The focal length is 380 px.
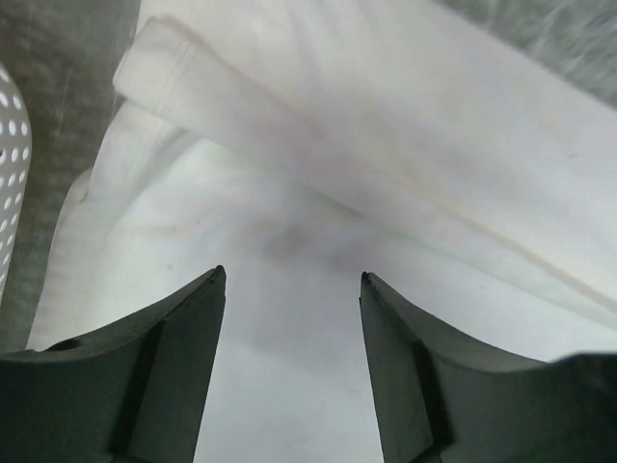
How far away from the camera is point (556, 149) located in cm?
21.9

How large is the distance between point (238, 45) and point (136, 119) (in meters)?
0.062

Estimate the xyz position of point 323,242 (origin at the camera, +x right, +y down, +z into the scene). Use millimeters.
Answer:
(9, 5, 218)

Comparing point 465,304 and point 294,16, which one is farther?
point 465,304

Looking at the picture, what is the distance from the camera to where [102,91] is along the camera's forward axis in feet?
0.604

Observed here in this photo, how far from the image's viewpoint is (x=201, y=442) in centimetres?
25.3

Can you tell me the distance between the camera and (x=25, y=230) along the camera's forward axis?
20.1cm

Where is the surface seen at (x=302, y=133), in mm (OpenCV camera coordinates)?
(-3, -53, 198)

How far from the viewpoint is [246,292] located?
223mm

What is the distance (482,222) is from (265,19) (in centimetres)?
16.5

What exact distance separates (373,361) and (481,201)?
14.4 centimetres

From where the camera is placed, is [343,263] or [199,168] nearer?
[199,168]

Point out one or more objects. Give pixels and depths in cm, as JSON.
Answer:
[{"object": "cloth", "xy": [318, 319], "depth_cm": 23.2}]

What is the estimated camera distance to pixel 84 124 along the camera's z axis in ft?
0.616

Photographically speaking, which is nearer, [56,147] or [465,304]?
[56,147]

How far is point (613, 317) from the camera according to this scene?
25.8 centimetres

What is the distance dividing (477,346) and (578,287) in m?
0.223

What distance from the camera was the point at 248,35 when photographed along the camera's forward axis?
0.184 m
